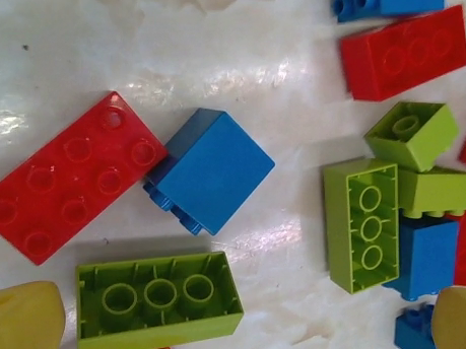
**Question:** If this photo were rotated a quarter turn counterclockwise, would the lime brick at 360,187 end up above or below the red lego at 52,196?
**Answer:** above

**Question:** Tapping the red lego at 52,196 on its right edge sends it which way, toward the centre or away from the centre of the image?
**Answer:** away from the centre

